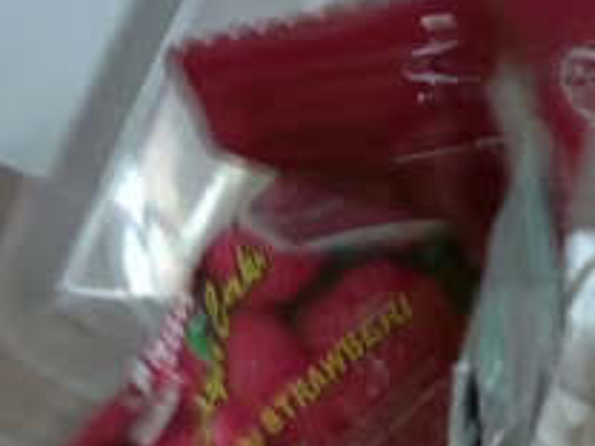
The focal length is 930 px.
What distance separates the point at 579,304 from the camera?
207 mm

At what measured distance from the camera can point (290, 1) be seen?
26.6 centimetres

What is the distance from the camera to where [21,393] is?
10.75 inches

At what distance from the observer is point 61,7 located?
23.3cm

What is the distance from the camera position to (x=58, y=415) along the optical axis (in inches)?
10.56

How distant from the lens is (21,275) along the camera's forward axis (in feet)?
0.901

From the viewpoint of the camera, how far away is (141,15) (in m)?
0.264
